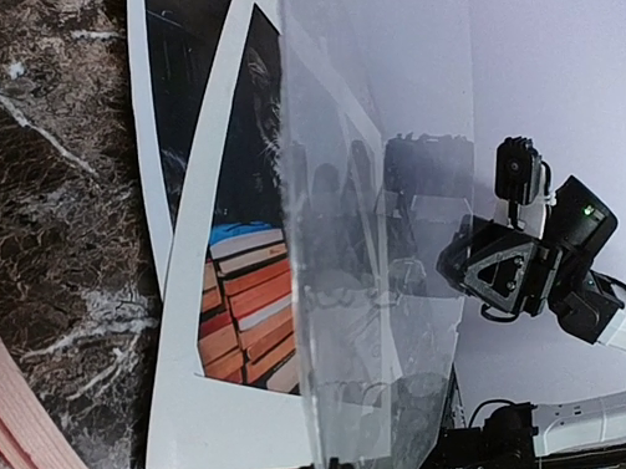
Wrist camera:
Can you tell me whether pixel (31, 199) or pixel (515, 239) is closer to the camera?
a: pixel (515, 239)
b: pixel (31, 199)
b
Camera distance of pixel (137, 336)?
a: 18.0 cm
b: 10.5 cm
c: 53.1 cm
d: 30.9 cm
a
How far off is pixel (490, 441) from whoever took this picture?
a: 73.4 cm
b: 154.5 cm
c: 50.6 cm
d: 106.5 cm
c
How much is the distance from pixel (593, 436) to pixel (132, 373)?
a: 206.5 cm
b: 86.3 cm
c: 55.7 cm
d: 133.5 cm
c
